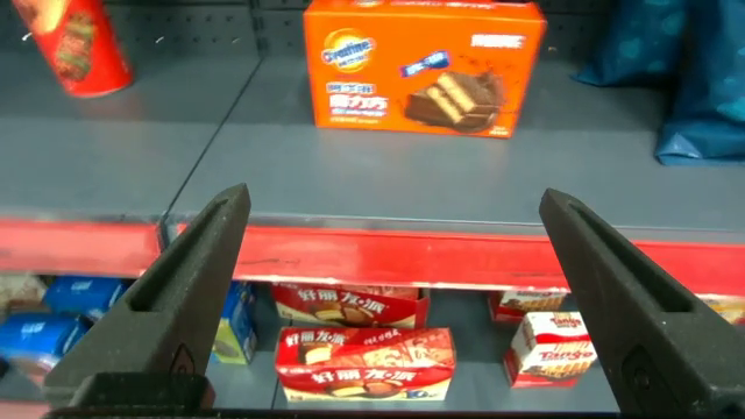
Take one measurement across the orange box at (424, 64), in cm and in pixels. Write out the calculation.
Actual size ≈ 17.3 cm
Edge pixels: (307, 57), (530, 71)
Size in the image = √((530 − 307)² + (71 − 57)²) = 223 px
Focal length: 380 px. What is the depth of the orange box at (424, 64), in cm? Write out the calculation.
Distance from the camera = focal length × actual size / size in the image = 380 × 17.3 / 223 = 29.5 cm
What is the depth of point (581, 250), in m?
0.099
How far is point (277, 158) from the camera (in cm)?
31.6
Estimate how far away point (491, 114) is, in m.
0.316
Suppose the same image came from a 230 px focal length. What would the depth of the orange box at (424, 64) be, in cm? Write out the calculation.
Distance from the camera = focal length × actual size / size in the image = 230 × 17.3 / 223 = 17.8 cm
